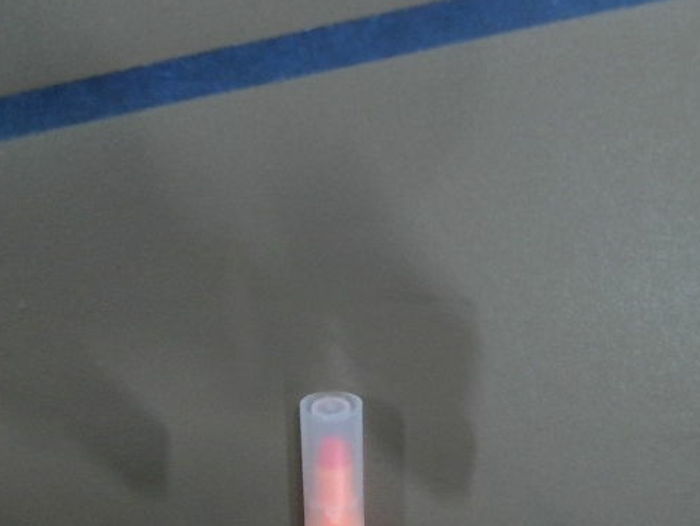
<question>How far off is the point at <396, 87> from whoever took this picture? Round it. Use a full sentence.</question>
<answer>Seen from the camera, the point at <396, 87> lies at a depth of 15 centimeters.</answer>
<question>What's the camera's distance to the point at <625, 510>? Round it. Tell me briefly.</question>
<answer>The depth at the point at <625, 510> is 18 centimeters.</answer>
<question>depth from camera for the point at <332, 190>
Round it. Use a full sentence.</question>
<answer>The z-distance from the camera to the point at <332, 190> is 16 centimeters.</answer>
